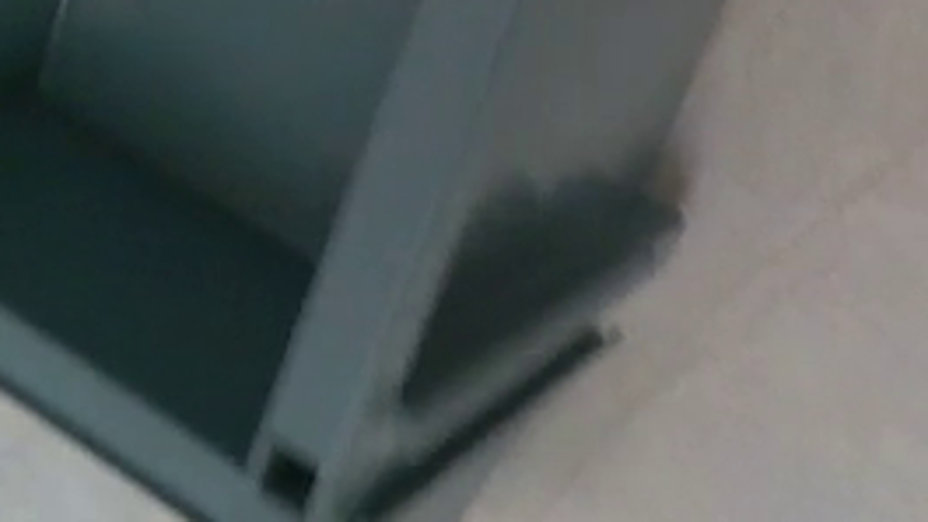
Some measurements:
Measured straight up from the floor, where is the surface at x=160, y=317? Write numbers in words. four centimetres
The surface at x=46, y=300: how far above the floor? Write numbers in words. five centimetres
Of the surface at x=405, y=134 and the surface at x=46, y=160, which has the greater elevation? the surface at x=405, y=134
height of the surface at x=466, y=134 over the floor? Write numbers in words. eleven centimetres
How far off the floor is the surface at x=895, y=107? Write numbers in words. zero centimetres
